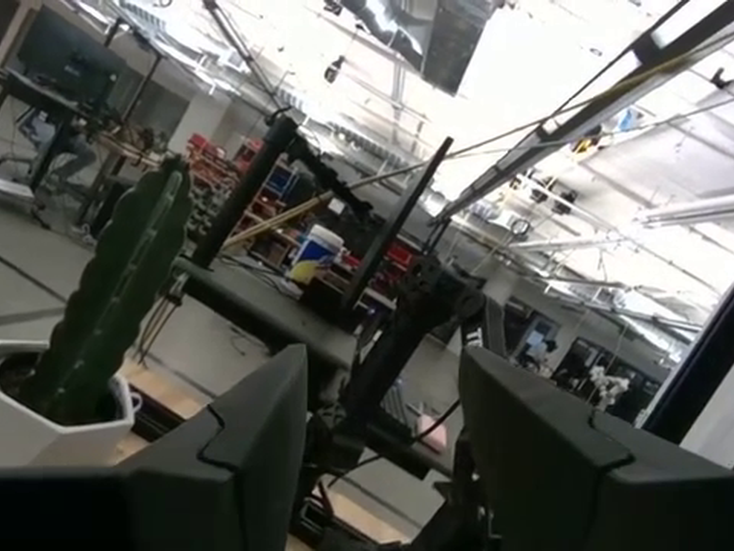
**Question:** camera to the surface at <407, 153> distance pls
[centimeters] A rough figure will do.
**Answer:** The distance from the camera to the surface at <407, 153> is 447 cm.

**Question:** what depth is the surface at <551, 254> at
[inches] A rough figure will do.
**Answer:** In this image, the depth of the surface at <551, 254> is roughly 177 in.

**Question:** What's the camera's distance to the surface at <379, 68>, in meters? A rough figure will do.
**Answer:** The surface at <379, 68> sits 4.32 m from the camera.

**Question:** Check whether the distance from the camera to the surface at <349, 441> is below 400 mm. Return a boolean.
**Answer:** False

